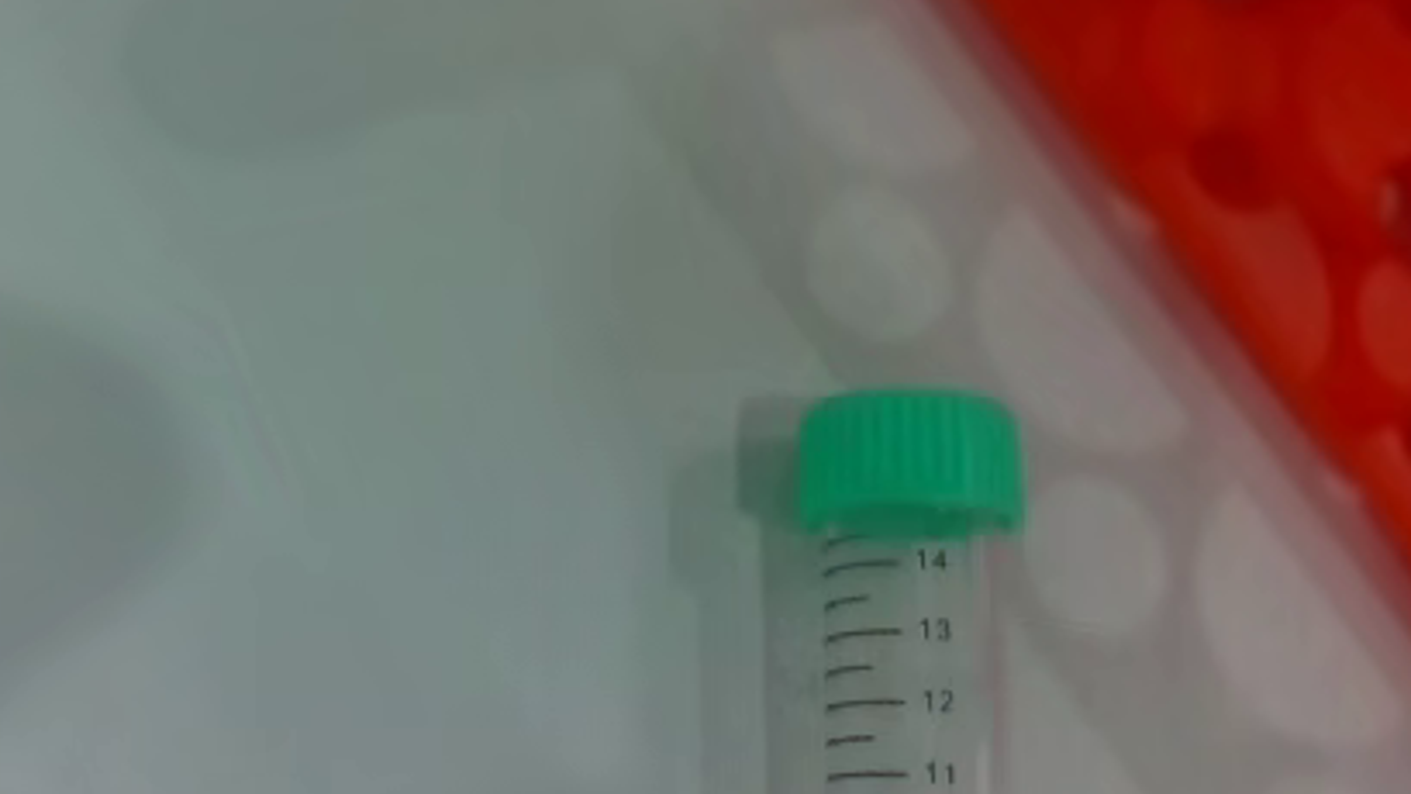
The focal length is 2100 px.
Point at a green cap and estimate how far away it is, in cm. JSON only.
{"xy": [898, 464], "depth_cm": 18.5}
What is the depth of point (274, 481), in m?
0.189
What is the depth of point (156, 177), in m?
0.195
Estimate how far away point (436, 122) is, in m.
0.205
